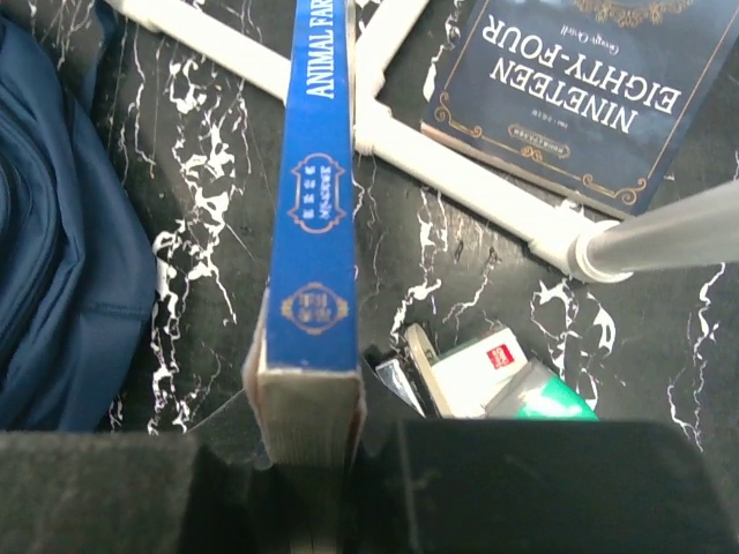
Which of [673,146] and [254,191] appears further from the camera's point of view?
[254,191]

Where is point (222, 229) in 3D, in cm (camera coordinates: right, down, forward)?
(-11.0, -3.6, 36.5)

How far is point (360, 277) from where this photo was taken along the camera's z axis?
35.0cm

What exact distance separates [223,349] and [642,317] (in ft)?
0.923

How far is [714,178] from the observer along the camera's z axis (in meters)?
0.321

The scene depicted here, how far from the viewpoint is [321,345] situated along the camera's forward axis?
0.068 metres

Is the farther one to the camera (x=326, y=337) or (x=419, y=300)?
(x=419, y=300)

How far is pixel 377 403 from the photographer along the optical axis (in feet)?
0.299

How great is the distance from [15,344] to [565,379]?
0.350 m

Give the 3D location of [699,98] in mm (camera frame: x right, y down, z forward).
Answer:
(191, -104, 308)

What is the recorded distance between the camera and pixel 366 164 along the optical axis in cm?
35.1

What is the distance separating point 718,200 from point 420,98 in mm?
220

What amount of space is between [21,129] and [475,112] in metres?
0.286

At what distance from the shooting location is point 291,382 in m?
0.066

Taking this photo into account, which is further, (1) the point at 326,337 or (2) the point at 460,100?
(2) the point at 460,100

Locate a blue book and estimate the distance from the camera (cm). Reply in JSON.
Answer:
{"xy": [319, 196], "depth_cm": 8.6}

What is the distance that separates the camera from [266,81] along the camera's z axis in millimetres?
340

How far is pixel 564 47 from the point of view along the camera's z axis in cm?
31.4
